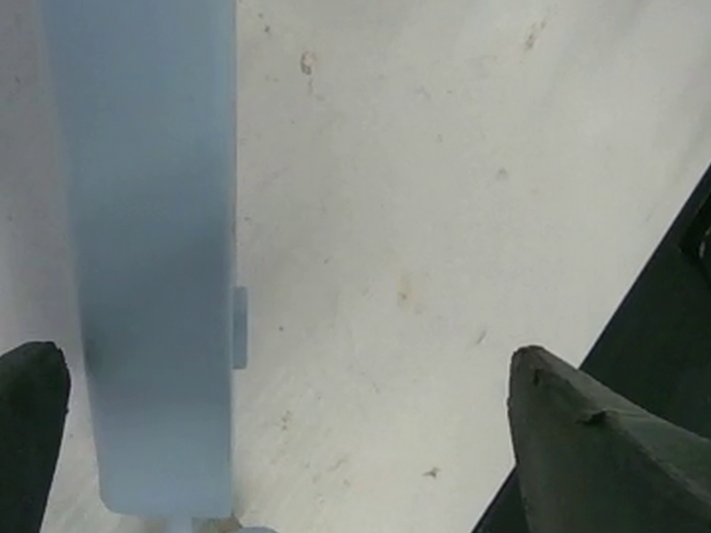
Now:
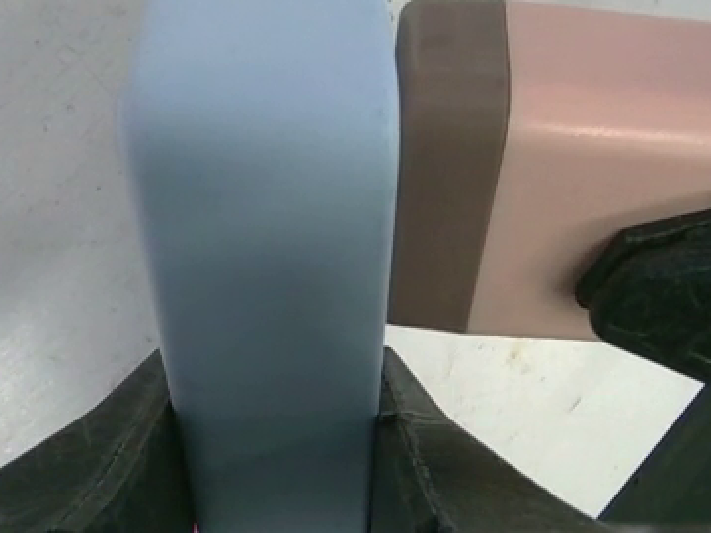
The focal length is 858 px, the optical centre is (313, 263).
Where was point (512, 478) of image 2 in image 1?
on the gripper
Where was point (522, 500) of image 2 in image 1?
on the gripper
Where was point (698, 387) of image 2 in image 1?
[617, 305]
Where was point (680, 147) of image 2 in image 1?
moved
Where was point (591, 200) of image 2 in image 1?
moved
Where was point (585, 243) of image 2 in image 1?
moved
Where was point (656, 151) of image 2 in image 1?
moved
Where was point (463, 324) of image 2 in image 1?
moved
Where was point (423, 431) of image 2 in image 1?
on the gripper
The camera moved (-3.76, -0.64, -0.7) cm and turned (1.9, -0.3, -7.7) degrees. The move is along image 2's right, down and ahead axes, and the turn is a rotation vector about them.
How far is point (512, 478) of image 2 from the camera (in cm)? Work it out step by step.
Match in image 1: it moves with the camera, so can't triangulate
Depth ≈ 9.0 cm
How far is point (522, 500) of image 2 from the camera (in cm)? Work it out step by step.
Match in image 1: it moves with the camera, so can't triangulate
Depth ≈ 8.2 cm
